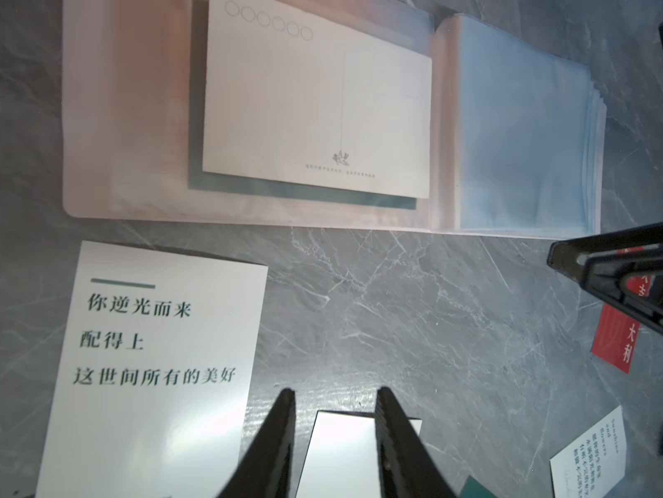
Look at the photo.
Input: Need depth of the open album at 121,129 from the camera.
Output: Roughly 14.5 centimetres.
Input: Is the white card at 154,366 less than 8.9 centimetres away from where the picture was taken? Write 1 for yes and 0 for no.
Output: 0
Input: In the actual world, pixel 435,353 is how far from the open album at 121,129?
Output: Roughly 25.2 centimetres.
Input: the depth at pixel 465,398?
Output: Roughly 24.3 centimetres.
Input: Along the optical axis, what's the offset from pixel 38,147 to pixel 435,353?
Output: Roughly 9.4 centimetres.
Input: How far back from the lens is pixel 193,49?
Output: Roughly 15.5 centimetres.
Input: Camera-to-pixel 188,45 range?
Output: Roughly 15.3 centimetres.
